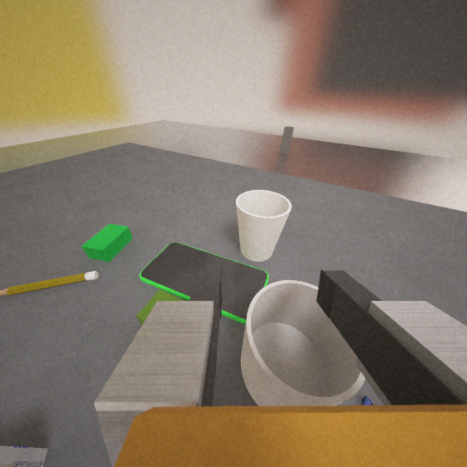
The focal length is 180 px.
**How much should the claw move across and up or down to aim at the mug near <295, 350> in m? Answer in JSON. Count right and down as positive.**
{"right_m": 0.037, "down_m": 0.095}

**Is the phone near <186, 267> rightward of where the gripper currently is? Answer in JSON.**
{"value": false}

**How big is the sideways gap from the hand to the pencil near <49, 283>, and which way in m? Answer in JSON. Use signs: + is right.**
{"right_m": -0.249}

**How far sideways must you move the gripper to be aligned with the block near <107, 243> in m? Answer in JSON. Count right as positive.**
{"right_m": -0.202}

